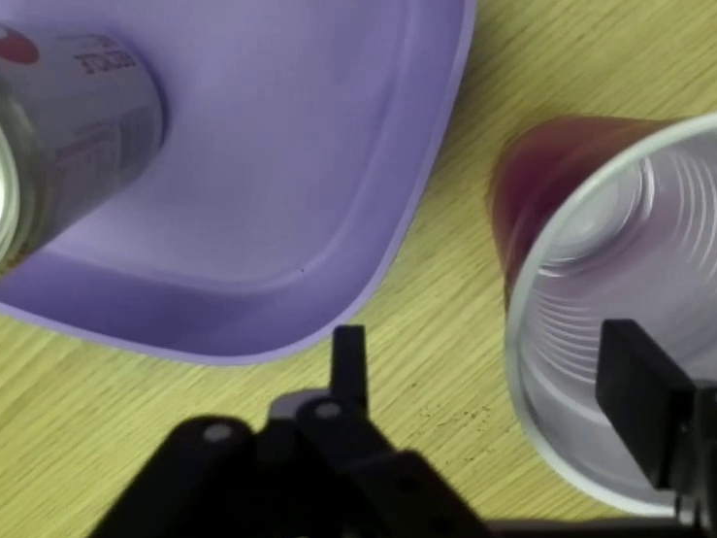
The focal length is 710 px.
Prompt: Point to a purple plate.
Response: (253,141)

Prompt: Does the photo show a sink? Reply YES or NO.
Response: NO

